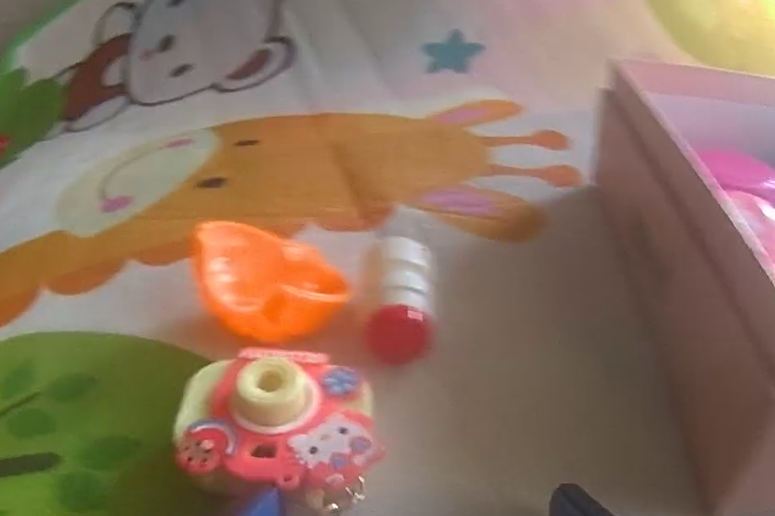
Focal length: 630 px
camera depth of the orange plastic toy seen at (x=274, y=290):
21cm
estimated width of the orange plastic toy seen at (x=274, y=290):
5cm
